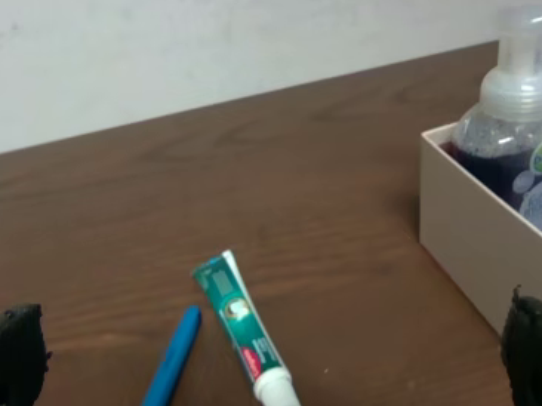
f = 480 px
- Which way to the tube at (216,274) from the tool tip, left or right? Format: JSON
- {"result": "left"}
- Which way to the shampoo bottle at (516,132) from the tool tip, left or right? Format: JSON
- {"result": "right"}
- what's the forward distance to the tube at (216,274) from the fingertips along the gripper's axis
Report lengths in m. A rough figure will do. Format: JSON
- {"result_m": 0.20}
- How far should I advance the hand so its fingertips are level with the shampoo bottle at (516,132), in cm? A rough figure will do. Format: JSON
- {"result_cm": 17}
